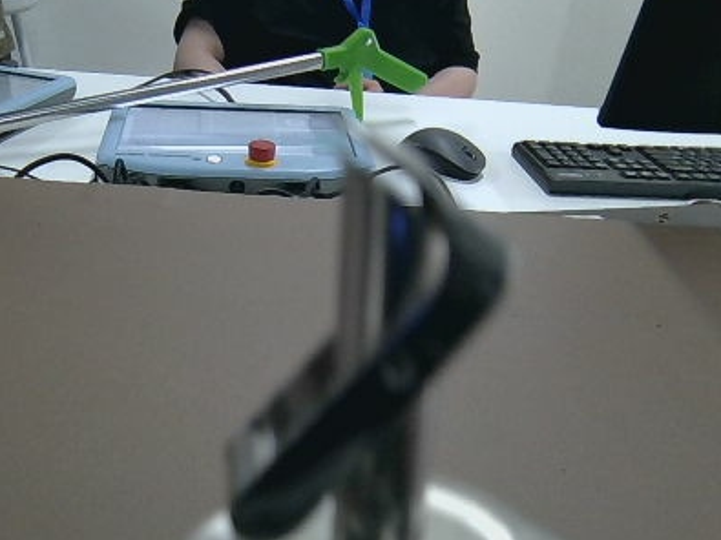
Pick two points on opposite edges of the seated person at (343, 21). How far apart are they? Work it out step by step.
Actual size ≈ 55.3 cm
Edge pixels: (176, 21), (470, 21)
Apparent size = 470 − 176 = 294 px
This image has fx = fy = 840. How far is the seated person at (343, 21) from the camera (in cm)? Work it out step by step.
Depth = focal length × actual size / apparent size = 840 × 55.3 / 294 = 158.0 cm
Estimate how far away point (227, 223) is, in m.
0.581
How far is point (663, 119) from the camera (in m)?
0.701
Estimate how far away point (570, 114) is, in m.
1.219
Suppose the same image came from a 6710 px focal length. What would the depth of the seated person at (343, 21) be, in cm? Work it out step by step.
Depth = focal length × actual size / apparent size = 6710 × 55.3 / 294 = 1262.1 cm
